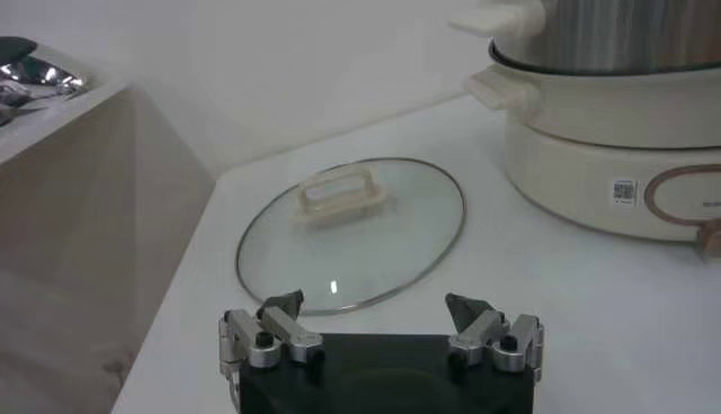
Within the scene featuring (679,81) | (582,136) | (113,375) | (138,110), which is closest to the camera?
(679,81)

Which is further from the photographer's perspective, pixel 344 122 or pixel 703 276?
pixel 344 122

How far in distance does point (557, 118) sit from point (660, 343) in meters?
0.177

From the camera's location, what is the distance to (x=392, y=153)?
0.565 meters

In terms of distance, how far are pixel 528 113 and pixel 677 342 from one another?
196 mm

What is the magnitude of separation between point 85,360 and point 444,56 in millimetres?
1125

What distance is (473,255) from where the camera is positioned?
13.96 inches

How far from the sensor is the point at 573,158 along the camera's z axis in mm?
303

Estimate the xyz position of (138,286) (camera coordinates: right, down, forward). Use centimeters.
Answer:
(-51.2, 17.8, 83.9)

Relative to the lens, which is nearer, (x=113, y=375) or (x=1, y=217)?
(x=1, y=217)

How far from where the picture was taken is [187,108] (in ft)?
2.091

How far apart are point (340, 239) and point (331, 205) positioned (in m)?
0.040

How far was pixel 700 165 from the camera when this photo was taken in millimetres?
252

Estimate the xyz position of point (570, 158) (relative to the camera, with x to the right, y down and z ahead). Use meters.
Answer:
(0.173, -0.042, 0.306)

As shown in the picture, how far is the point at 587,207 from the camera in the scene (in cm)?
31.7

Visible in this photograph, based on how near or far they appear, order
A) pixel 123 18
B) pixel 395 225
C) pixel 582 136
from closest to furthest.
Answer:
pixel 582 136, pixel 395 225, pixel 123 18

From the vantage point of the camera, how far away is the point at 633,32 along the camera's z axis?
222mm

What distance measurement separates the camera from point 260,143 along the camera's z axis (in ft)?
2.256

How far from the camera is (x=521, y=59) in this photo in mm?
301

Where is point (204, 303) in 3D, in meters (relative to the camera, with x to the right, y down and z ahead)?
(-0.175, 0.105, 0.410)

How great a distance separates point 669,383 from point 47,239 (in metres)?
0.980

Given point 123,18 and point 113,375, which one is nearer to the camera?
point 123,18

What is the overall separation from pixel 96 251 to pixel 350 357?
83.8 cm
